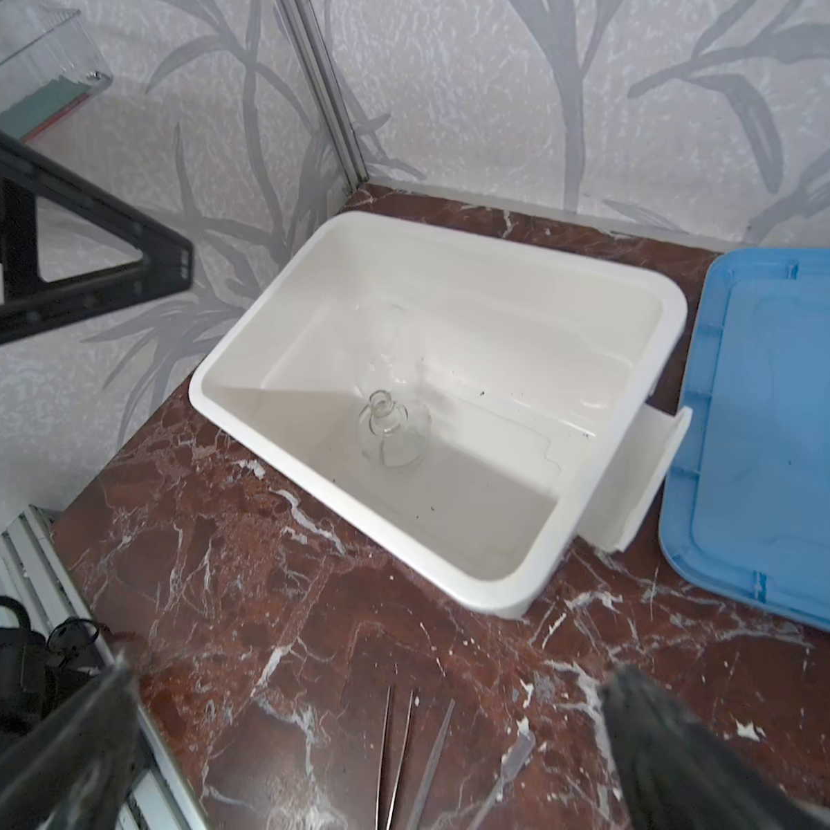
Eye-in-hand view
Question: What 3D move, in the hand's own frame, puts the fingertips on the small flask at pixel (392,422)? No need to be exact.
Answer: 4 centimetres to the right, 15 centimetres down, 39 centimetres forward

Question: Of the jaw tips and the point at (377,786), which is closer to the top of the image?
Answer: the jaw tips

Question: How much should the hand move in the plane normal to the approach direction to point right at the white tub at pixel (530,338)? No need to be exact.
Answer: 15 centimetres to the right, 4 centimetres down

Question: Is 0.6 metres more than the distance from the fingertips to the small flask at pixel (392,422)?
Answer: yes

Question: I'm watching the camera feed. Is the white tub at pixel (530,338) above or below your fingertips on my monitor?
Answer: above

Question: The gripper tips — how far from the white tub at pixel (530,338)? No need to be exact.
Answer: approximately 37 centimetres

